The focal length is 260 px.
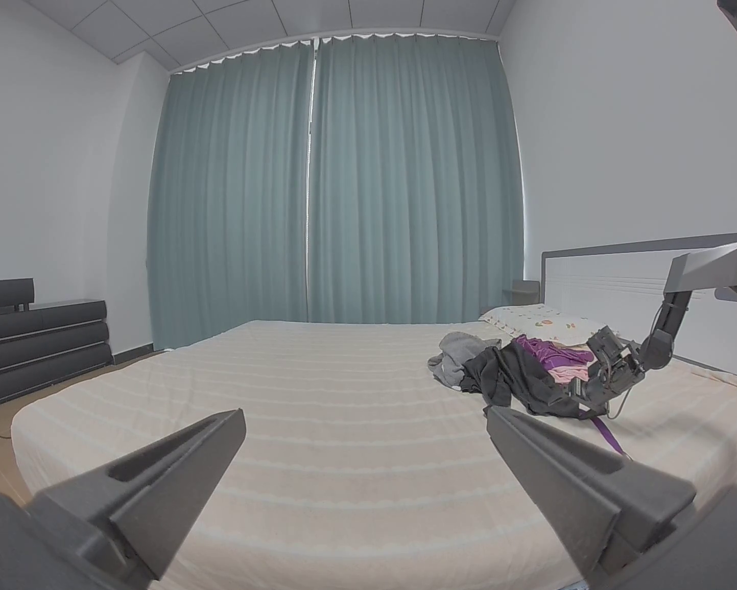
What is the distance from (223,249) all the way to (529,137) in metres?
2.57

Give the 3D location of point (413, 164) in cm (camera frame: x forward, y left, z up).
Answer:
(187.4, -35.0, 99.8)

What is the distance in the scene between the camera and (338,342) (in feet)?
3.98

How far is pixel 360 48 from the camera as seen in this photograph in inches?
70.05

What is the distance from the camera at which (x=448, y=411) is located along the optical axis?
0.59 m

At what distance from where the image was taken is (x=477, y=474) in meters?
0.37

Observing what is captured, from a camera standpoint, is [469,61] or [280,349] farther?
[469,61]

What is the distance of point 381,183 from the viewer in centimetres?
190.2

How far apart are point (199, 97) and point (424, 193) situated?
92.59 inches

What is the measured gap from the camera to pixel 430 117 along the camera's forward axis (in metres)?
1.83

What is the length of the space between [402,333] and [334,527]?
1.17 m

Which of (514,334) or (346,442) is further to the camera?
(514,334)

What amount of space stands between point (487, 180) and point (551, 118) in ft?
2.22

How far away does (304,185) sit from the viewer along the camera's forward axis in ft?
6.32

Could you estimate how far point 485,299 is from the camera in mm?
1977

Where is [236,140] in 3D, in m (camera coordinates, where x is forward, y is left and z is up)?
(1.912, 1.138, 1.318)

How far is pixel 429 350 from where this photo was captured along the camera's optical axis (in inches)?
42.91

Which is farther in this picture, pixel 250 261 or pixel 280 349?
pixel 250 261

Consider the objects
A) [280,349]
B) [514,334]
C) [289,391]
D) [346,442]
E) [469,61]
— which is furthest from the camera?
[469,61]

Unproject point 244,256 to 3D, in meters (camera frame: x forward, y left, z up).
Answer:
(2.004, 0.999, 0.309)

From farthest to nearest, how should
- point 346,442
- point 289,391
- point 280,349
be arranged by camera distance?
point 280,349 > point 289,391 > point 346,442

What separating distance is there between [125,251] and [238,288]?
1.14m

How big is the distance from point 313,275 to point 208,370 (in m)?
1.27
